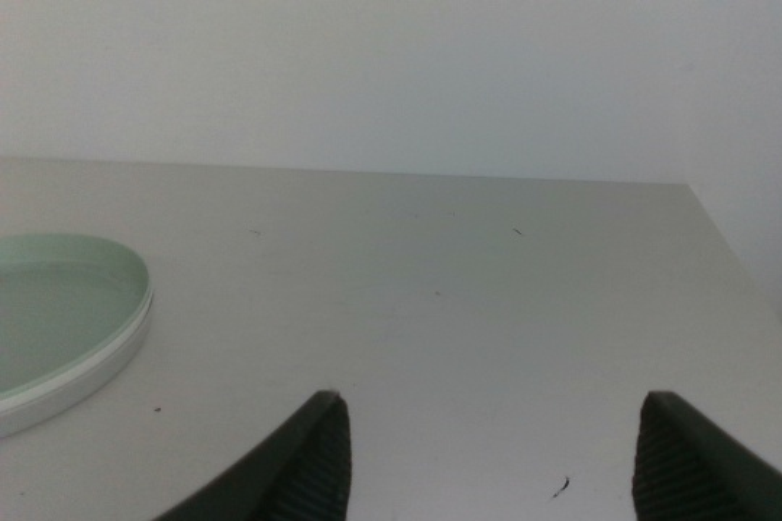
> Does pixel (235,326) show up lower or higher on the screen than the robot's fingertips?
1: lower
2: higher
2
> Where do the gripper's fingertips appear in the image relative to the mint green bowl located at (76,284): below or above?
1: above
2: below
2
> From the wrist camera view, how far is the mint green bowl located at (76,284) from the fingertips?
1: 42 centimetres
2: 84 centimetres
1
